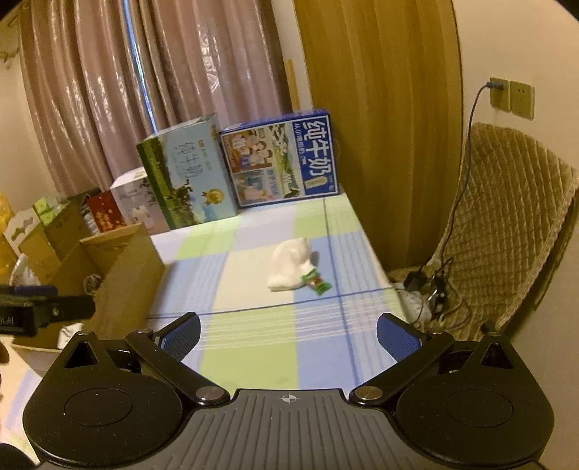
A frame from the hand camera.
Input: Answer this for the image: the point at column 257, row 80 closer to the camera than the point at column 212, row 142? Answer in JSON.
Output: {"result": false}
Input: Depth reading at the point at column 252, row 375 in millimeters? Answer in JSON.
Output: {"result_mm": 348}
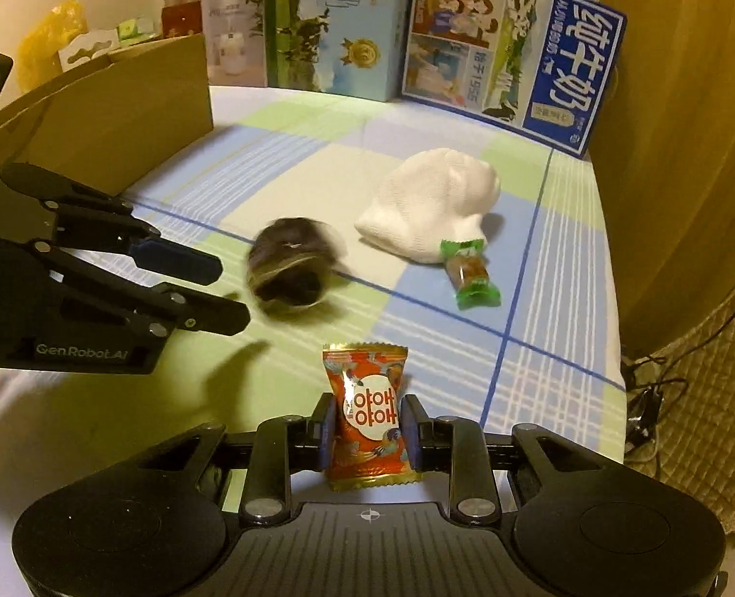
Input: Answer this for the image: the point at column 206, row 311 closer to the camera than the point at column 512, row 255? Answer in JSON.
Output: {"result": true}
Input: Depth reading at the point at column 165, row 436 in millimeters? Answer in JSON.
Output: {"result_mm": 151}
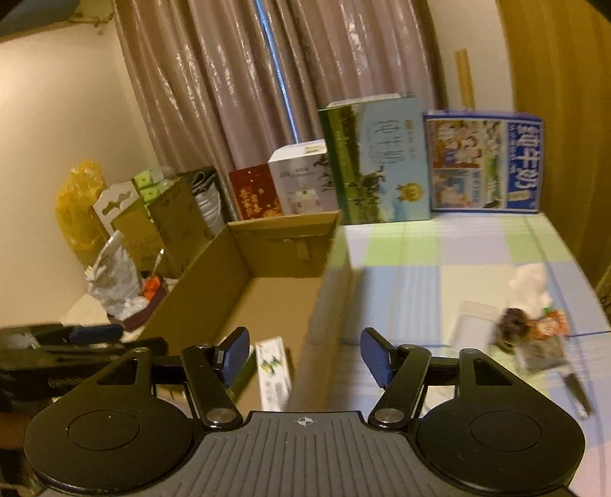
Input: Answer this for the image: the point at column 162, row 317 closer to the camera than the point at column 267, row 25? Answer in JSON.
Output: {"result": true}
Input: Depth reading at the point at column 261, row 53 in millimeters? Answer in JSON.
Output: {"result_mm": 1199}
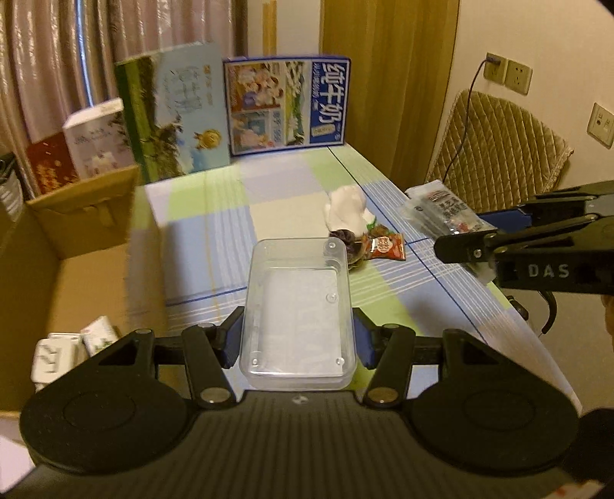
Input: Answer this for the image: the point at column 178, row 184 closer to the camera than the point at column 472, row 346? Answer in JSON.
Output: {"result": false}
Input: Depth reading at the point at column 268, row 381 in millimeters? Answer in JSON.
Output: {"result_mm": 115}
